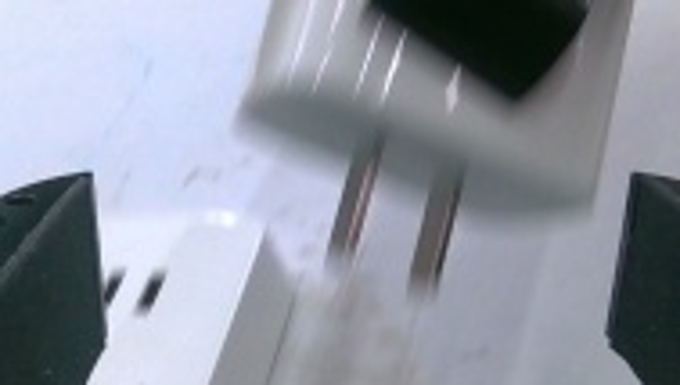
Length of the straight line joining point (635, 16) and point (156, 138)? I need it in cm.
19.2 cm
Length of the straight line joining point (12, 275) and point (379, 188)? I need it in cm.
19.4 cm
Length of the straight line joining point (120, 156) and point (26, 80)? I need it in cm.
10.3 cm
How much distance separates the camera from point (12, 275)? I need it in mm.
78 mm
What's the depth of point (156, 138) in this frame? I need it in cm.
32.2 cm
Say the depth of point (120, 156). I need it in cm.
31.8 cm
